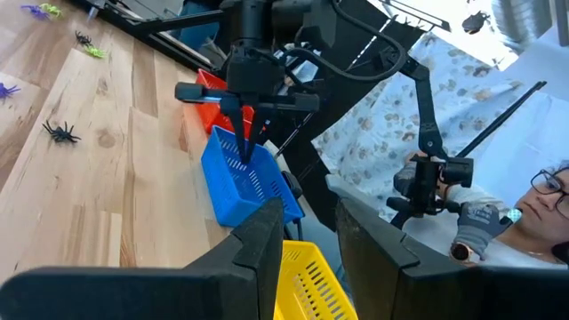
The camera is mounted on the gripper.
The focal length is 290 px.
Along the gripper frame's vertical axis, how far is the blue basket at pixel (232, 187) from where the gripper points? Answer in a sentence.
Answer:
You'd move 89 mm down.
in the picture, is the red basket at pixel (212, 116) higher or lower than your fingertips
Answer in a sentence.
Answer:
In the picture, the red basket at pixel (212, 116) appears higher than the fingertips.
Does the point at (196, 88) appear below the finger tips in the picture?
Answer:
No.
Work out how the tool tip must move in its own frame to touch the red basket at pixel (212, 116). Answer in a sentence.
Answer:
You'd move 146 mm left, 44 mm down and 419 mm forward.
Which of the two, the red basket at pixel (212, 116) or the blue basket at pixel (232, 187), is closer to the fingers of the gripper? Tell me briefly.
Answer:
The nearer one: the blue basket.
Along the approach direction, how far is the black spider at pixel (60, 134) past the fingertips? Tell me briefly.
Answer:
193 mm along the approach axis.
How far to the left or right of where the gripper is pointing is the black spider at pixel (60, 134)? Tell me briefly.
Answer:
Looks like 249 mm left.
